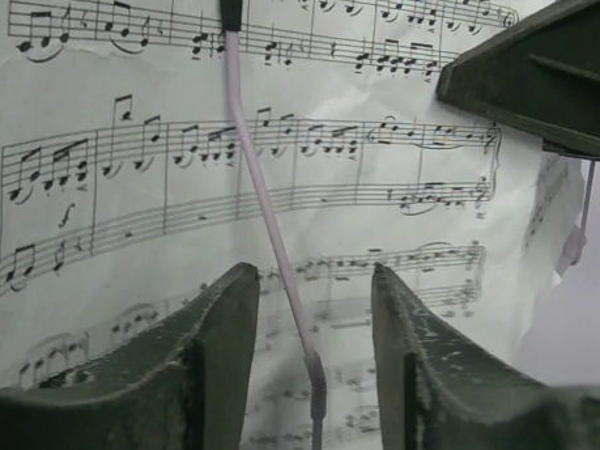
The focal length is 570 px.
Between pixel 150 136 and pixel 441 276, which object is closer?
pixel 150 136

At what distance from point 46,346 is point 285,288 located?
7.3 centimetres

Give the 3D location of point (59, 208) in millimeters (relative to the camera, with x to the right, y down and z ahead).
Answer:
(-54, -4, 132)

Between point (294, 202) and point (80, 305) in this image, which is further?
point (294, 202)

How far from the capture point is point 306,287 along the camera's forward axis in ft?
0.61

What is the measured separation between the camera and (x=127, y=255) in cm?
14.5

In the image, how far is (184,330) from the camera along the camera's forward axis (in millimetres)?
98

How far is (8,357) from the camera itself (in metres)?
0.13

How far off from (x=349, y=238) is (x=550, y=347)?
0.70 m

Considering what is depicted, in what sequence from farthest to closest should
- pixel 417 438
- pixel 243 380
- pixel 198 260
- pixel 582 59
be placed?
pixel 582 59 → pixel 198 260 → pixel 243 380 → pixel 417 438

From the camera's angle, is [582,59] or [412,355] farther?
[582,59]

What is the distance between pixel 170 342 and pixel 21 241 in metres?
0.06

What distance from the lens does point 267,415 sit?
0.622 feet

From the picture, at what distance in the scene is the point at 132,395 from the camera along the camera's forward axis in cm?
6.6

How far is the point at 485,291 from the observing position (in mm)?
219

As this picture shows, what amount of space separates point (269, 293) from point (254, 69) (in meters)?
0.07

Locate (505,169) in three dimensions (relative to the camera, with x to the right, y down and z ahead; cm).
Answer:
(7.7, -2.1, 20.5)

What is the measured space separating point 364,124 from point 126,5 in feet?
0.26

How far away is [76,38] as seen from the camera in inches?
4.93

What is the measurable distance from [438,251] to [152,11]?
0.13 m

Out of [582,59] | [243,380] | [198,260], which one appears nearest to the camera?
[243,380]

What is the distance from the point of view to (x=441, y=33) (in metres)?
0.18

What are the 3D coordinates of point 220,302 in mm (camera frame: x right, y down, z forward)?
(-15, 15, 112)
